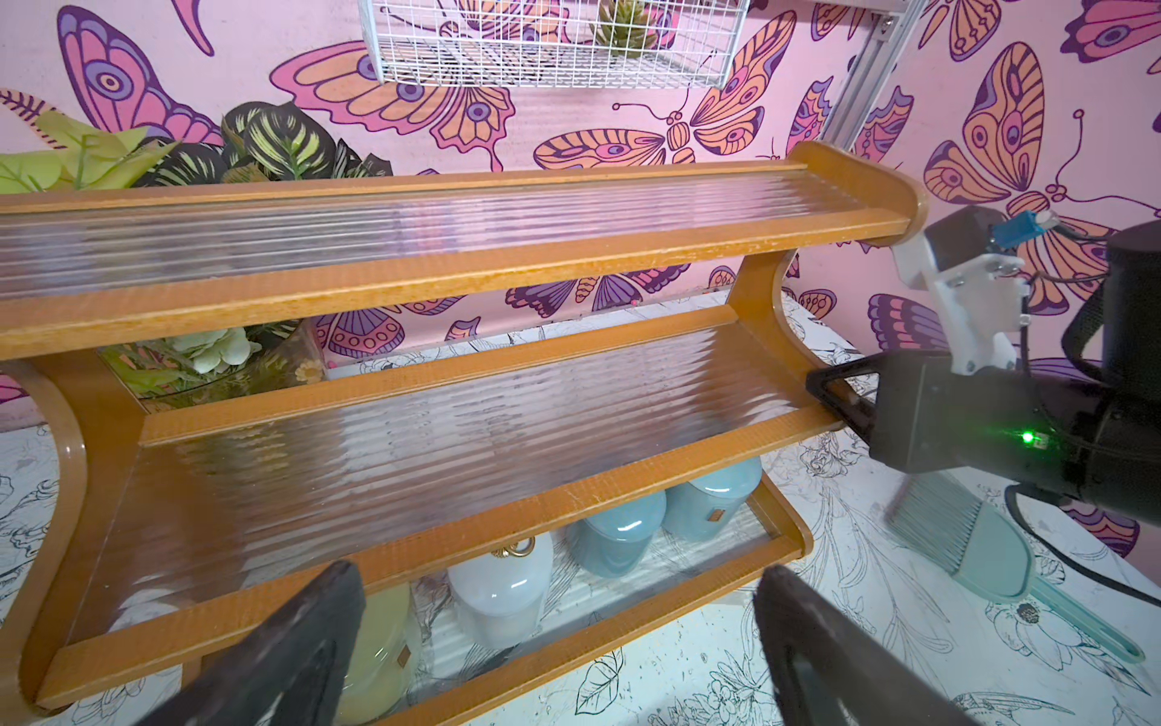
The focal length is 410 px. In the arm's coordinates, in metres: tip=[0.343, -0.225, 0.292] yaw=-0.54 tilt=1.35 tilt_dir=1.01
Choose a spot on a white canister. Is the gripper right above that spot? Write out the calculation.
White canister: at (502, 584)
Spot straight below the gripper: (530, 721)
Error right in the image: about -0.021 m
Error up in the image: about 0.075 m
Image right, in the arm's axes = (cos(yaw), sin(yaw)) = (cos(-0.54), sin(-0.54)) = (0.858, -0.514)
Image up, in the arm's axes = (-sin(yaw), cos(yaw)) = (0.514, 0.858)
Move = error right * image right + error up * image up = -0.021 * (0.858, -0.514) + 0.075 * (0.514, 0.858) = (0.021, 0.075) m
Goal = tip + move = (0.343, -0.225) + (0.021, 0.075) = (0.364, -0.150) m
Length of the move = sqrt(0.021^2 + 0.075^2) = 0.078 m
Lined up (within 0.02 m)? 0.078 >= 0.02, so no
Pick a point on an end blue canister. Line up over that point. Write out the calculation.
End blue canister: at (710, 497)
Spot straight below the gripper: (530, 721)
Error right in the image: about 0.142 m
Error up in the image: about 0.147 m
Image right, in the arm's axes = (cos(yaw), sin(yaw)) = (cos(-0.54), sin(-0.54)) = (0.858, -0.514)
Image up, in the arm's axes = (-sin(yaw), cos(yaw)) = (0.514, 0.858)
Move = error right * image right + error up * image up = 0.142 * (0.858, -0.514) + 0.147 * (0.514, 0.858) = (0.197, 0.053) m
Goal = tip + move = (0.343, -0.225) + (0.197, 0.053) = (0.540, -0.172) m
Length of the move = sqrt(0.197^2 + 0.053^2) = 0.204 m
Lined up to begin with (within 0.02 m)? 0.204 >= 0.02, so no
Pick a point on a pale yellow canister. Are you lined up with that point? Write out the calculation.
Pale yellow canister: at (377, 653)
Spot straight below the gripper: (530, 721)
Error right in the image: about -0.088 m
Error up in the image: about 0.036 m
Image right, in the arm's axes = (cos(yaw), sin(yaw)) = (cos(-0.54), sin(-0.54)) = (0.858, -0.514)
Image up, in the arm's axes = (-sin(yaw), cos(yaw)) = (0.514, 0.858)
Move = error right * image right + error up * image up = -0.088 * (0.858, -0.514) + 0.036 * (0.514, 0.858) = (-0.057, 0.076) m
Goal = tip + move = (0.343, -0.225) + (-0.057, 0.076) = (0.286, -0.149) m
Length of the move = sqrt((-0.057)^2 + 0.076^2) = 0.095 m
Lined up (within 0.02 m)? 0.095 >= 0.02, so no
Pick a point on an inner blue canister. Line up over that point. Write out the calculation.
Inner blue canister: at (619, 535)
Spot straight below the gripper: (530, 721)
Error right in the image: about 0.063 m
Error up in the image: about 0.116 m
Image right, in the arm's axes = (cos(yaw), sin(yaw)) = (cos(-0.54), sin(-0.54)) = (0.858, -0.514)
Image up, in the arm's axes = (-sin(yaw), cos(yaw)) = (0.514, 0.858)
Move = error right * image right + error up * image up = 0.063 * (0.858, -0.514) + 0.116 * (0.514, 0.858) = (0.114, 0.067) m
Goal = tip + move = (0.343, -0.225) + (0.114, 0.067) = (0.457, -0.158) m
Length of the move = sqrt(0.114^2 + 0.067^2) = 0.132 m
Lined up to begin with (within 0.02 m)? 0.132 >= 0.02, so no
